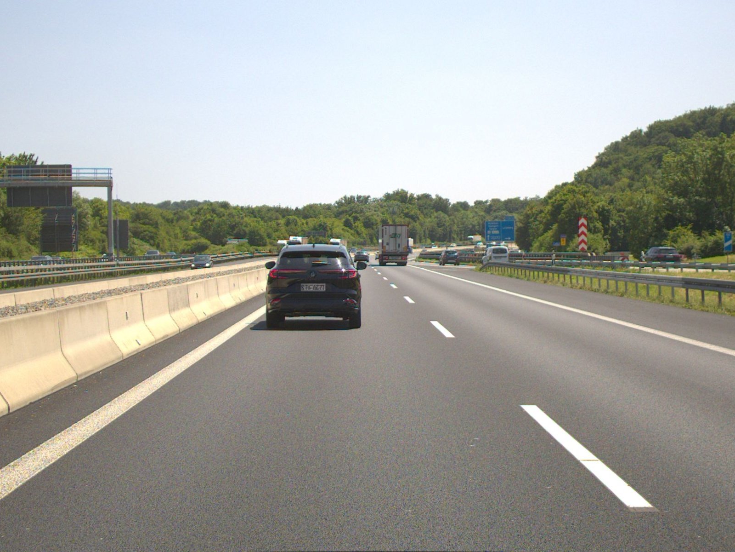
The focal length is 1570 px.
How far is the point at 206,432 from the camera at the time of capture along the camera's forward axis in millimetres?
12923

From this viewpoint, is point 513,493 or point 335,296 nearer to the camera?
point 513,493

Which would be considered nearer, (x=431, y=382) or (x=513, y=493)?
(x=513, y=493)

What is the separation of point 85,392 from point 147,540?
832 cm

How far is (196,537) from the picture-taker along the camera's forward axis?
8.28 metres

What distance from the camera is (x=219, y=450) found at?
11683 mm

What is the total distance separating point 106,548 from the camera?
7.87 metres

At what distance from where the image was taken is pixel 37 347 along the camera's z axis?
15.8 meters

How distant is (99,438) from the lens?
12.5 metres

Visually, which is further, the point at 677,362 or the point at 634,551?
the point at 677,362

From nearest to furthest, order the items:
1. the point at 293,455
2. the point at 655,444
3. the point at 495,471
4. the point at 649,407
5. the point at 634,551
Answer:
the point at 634,551 < the point at 495,471 < the point at 293,455 < the point at 655,444 < the point at 649,407

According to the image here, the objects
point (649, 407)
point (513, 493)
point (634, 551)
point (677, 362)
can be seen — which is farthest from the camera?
point (677, 362)

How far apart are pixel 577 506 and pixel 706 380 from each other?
9.23 metres

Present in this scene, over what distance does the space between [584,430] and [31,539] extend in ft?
19.1

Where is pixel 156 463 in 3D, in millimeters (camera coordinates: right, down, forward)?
(-1468, 1296, 10964)

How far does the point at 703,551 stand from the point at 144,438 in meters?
5.60

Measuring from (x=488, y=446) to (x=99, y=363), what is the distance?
7.66 m

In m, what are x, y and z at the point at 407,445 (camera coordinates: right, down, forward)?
(0.31, 1.30, 12.15)

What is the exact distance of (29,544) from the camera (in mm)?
8031

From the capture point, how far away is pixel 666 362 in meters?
20.7

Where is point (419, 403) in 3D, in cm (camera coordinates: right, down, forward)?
(50, 123, 1523)

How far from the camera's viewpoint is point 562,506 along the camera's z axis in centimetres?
934

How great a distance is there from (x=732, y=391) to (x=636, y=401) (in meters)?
1.64
